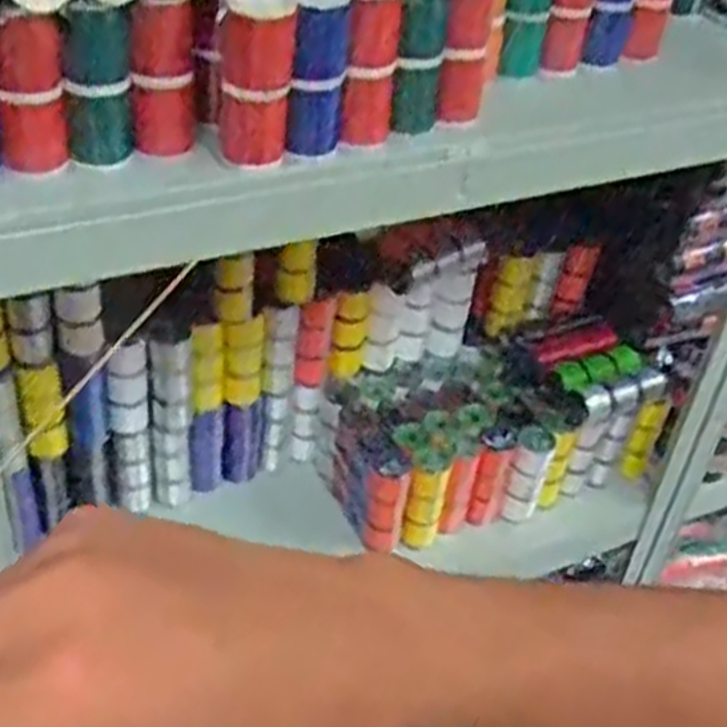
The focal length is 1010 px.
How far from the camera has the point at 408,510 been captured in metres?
1.117

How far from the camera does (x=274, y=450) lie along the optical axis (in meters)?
1.215

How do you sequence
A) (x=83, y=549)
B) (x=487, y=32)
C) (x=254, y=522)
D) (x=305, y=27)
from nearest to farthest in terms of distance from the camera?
1. (x=83, y=549)
2. (x=305, y=27)
3. (x=487, y=32)
4. (x=254, y=522)

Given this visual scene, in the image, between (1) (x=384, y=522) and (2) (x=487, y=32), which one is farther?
(1) (x=384, y=522)

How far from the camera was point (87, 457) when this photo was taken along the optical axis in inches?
42.35

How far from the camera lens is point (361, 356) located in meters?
1.174

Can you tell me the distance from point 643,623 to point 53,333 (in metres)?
0.757

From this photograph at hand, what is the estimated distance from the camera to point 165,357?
1031 millimetres

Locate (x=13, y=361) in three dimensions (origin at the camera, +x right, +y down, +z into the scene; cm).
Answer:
(-33.6, -0.2, 95.9)

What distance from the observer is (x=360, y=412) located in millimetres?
1117

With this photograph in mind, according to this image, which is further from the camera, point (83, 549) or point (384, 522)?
point (384, 522)

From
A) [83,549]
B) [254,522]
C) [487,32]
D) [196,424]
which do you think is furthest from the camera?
[254,522]

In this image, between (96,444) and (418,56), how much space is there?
562mm

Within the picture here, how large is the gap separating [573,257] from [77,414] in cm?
60.5

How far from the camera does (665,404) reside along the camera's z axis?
1.226m

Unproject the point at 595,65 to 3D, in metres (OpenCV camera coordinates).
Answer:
(0.207, -0.265, 0.919)

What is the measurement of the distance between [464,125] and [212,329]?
1.260 feet

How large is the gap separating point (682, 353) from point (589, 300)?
0.451 feet

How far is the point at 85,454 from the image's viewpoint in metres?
1.073

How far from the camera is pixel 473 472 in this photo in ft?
3.682

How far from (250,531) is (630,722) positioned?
952mm

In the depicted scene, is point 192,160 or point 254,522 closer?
point 192,160

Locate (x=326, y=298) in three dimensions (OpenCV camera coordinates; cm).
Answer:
(-4.0, -7.0, 110.5)
